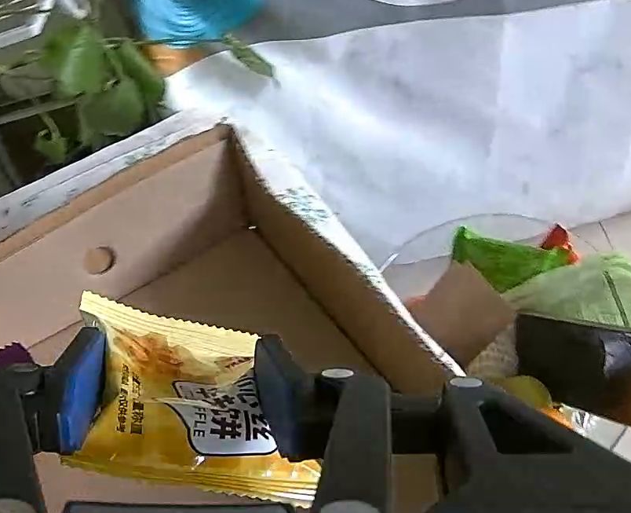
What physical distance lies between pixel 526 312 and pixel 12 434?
48.4cm

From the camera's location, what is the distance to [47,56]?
12.85 inches

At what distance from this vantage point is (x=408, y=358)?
25.1 cm

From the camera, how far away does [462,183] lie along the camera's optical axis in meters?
0.603

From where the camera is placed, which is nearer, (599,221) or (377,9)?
(377,9)

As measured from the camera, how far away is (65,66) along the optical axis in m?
0.333

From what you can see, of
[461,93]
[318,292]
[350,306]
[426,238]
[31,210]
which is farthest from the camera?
[426,238]

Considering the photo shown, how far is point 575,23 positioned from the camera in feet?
1.540

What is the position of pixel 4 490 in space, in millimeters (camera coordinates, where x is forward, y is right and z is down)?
(57, -34, 28)

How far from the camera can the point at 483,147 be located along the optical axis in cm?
57.2

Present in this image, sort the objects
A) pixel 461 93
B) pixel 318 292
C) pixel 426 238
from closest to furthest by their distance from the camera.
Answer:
pixel 318 292 < pixel 461 93 < pixel 426 238

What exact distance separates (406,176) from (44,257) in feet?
1.280

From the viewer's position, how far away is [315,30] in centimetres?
45.0

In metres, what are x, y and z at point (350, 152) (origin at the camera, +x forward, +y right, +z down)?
(0.552, 0.035, -0.097)

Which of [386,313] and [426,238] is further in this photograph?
[426,238]

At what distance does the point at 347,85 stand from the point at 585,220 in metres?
0.374

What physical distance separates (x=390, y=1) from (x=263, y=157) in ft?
0.662

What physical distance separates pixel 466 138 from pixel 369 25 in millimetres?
167

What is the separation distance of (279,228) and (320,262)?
1.53 inches

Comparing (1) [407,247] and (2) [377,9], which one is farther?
(1) [407,247]

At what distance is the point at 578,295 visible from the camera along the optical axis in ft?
1.544

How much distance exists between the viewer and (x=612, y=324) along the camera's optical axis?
42.0cm

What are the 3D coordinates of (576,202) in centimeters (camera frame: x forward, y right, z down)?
(65.0, 31.7, -5.7)
